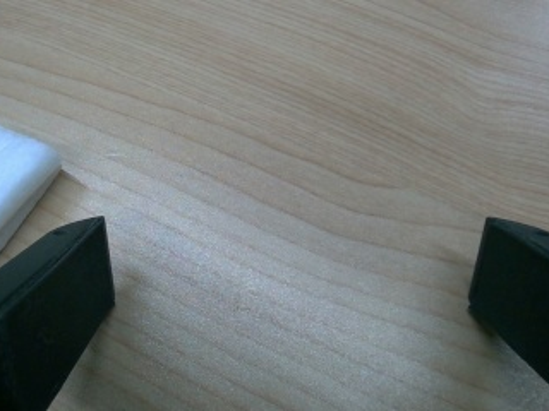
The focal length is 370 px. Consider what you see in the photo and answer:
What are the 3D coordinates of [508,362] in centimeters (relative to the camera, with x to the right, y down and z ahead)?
(5.9, 3.9, 9.6)

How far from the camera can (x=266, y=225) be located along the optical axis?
0.110m

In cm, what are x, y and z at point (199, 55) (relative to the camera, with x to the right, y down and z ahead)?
(-2.8, -5.6, 13.8)

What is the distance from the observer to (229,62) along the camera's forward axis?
13.7 cm

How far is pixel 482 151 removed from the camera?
123 millimetres

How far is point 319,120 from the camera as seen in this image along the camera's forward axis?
12.7 centimetres

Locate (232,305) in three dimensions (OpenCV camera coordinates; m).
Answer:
(-0.011, 0.027, 0.099)

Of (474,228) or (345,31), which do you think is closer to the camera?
(474,228)

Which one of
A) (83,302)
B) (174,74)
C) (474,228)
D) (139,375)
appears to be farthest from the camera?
(174,74)

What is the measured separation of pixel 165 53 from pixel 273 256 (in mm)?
88

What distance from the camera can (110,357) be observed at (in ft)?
0.303

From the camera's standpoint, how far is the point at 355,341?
9.7cm

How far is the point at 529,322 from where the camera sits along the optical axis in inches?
2.85

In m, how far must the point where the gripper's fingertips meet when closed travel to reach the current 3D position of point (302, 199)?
0.010

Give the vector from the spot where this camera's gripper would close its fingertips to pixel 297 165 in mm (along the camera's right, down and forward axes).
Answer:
(4, -19, 6)

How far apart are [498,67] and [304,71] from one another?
71mm

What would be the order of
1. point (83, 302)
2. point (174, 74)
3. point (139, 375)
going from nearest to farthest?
point (83, 302)
point (139, 375)
point (174, 74)

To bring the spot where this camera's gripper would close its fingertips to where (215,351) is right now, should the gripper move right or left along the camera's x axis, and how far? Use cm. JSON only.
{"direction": "left", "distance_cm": 1.8}

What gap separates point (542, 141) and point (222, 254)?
111 millimetres

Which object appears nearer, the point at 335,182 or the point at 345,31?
the point at 335,182

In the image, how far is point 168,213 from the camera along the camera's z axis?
0.110 meters

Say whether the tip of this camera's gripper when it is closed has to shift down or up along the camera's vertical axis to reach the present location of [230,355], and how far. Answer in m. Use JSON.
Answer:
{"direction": "down", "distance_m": 0.032}

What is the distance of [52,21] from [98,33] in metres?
0.022

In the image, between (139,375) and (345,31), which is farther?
(345,31)

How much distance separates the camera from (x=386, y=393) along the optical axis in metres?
0.092

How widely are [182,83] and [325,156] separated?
0.058 metres
